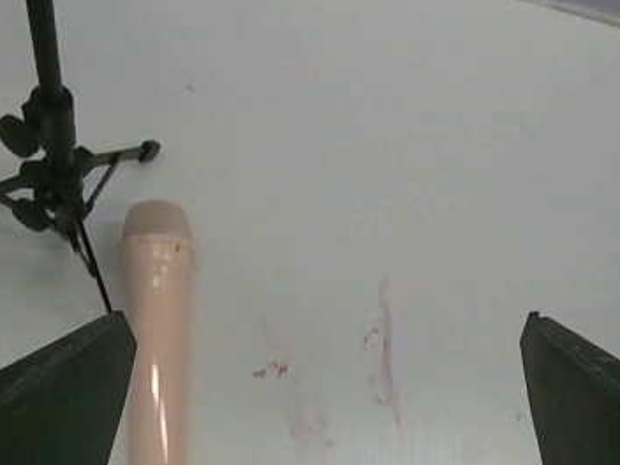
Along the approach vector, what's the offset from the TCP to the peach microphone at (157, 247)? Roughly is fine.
0.20 metres

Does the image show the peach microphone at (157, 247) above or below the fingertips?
above

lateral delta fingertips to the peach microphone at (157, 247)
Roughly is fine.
0.12 metres to the left

